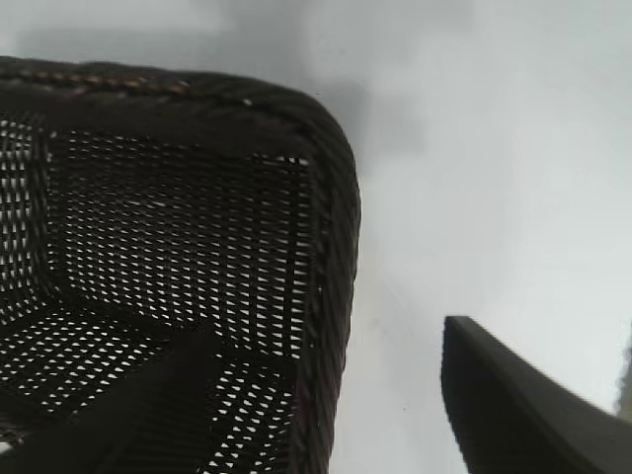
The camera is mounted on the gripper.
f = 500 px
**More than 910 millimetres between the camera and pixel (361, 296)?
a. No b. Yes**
a. No

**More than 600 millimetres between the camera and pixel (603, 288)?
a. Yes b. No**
b. No

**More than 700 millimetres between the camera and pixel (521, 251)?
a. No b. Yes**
a. No

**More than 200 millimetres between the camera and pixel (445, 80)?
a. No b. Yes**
b. Yes

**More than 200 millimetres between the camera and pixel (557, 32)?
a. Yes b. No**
a. Yes

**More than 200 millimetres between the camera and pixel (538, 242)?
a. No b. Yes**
b. Yes

